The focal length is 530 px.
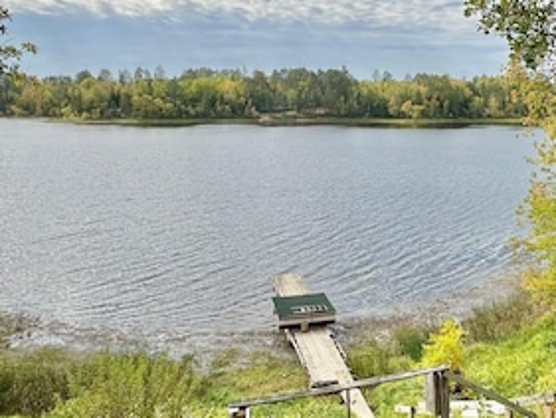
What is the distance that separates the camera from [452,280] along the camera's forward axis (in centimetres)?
2195

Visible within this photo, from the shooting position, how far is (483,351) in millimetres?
15673

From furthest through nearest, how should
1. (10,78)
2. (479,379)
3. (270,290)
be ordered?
1. (270,290)
2. (479,379)
3. (10,78)

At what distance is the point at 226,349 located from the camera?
18024 millimetres

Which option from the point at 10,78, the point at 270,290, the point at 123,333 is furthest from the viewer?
the point at 270,290

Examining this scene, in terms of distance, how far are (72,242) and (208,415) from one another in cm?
1776

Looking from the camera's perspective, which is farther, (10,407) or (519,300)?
(519,300)

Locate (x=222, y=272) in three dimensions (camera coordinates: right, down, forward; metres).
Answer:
(-2.20, 2.55, 23.69)

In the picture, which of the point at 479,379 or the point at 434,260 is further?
the point at 434,260

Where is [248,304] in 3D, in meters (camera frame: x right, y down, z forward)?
(-0.97, 3.49, 21.13)

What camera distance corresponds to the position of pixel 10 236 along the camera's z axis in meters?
28.0

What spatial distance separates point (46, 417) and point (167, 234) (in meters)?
15.2

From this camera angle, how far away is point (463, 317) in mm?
18683

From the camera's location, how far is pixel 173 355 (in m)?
17.3

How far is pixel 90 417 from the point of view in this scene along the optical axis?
949 cm

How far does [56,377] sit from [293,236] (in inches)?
573

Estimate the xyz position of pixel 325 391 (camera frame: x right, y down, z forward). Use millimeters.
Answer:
(618, 2115, 6577)

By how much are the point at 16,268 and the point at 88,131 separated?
2354 inches

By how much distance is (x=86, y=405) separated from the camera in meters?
9.53

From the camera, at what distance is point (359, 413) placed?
12.9m

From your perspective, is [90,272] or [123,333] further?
[90,272]

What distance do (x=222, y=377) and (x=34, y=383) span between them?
4.80 meters

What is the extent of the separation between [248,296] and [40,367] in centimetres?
799
